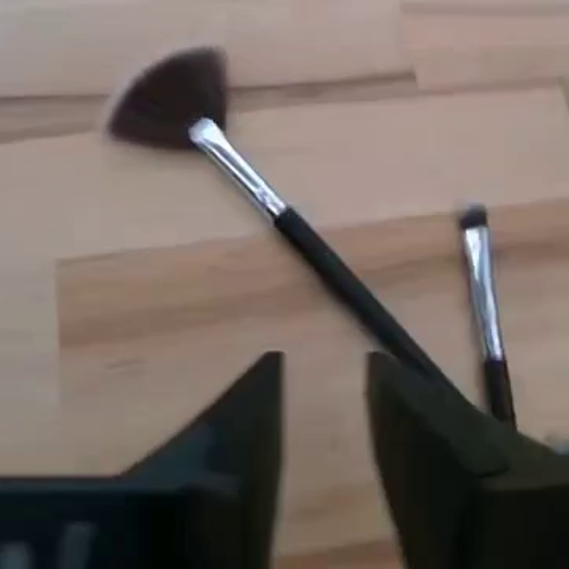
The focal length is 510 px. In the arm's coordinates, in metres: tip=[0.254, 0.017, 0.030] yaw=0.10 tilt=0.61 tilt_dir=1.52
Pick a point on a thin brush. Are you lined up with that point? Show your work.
Thin brush: pixel (482, 301)
Spot straight below the gripper: (302, 389)
Offset right in the picture ≈ 0.055 m
Offset up in the picture ≈ 0.027 m
Picture right, in the arm's axes = (cos(yaw), sin(yaw)) = (cos(0.10), sin(0.10)) = (0.995, 0.100)
Picture up, in the arm's axes = (-sin(yaw), cos(yaw)) = (-0.100, 0.995)
Move = offset right * picture right + offset up * picture up = 0.055 * (0.995, 0.100) + 0.027 * (-0.100, 0.995) = (0.052, 0.032) m
Goal = tip + move = (0.254, 0.017) + (0.052, 0.032) = (0.306, 0.049) m
Distance to move = sqrt(0.052^2 + 0.032^2) = 0.061 m
Lined up (within 0.02 m)? 0.061 >= 0.02, so no
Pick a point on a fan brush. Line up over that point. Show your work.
Fan brush: pixel (168, 95)
Spot straight below the gripper: (302, 389)
Offset right in the picture ≈ -0.044 m
Offset up in the picture ≈ 0.096 m
Picture right, in the arm's axes = (cos(yaw), sin(yaw)) = (cos(0.10), sin(0.10)) = (0.995, 0.100)
Picture up, in the arm's axes = (-sin(yaw), cos(yaw)) = (-0.100, 0.995)
Move = offset right * picture right + offset up * picture up = -0.044 * (0.995, 0.100) + 0.096 * (-0.100, 0.995) = (-0.053, 0.091) m
Goal = tip + move = (0.254, 0.017) + (-0.053, 0.091) = (0.201, 0.108) m
Distance to move = sqrt((-0.053)^2 + 0.091^2) = 0.105 m
Lined up before moving (within 0.02 m)? 0.105 >= 0.02, so no
